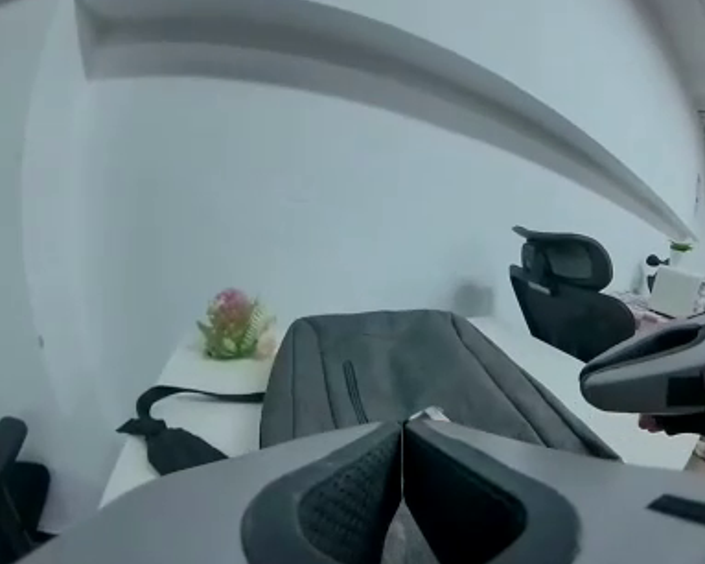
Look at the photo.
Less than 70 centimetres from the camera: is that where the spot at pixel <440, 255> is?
No

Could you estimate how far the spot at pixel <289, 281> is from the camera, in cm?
75.8

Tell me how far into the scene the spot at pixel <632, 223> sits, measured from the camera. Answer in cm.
137.6

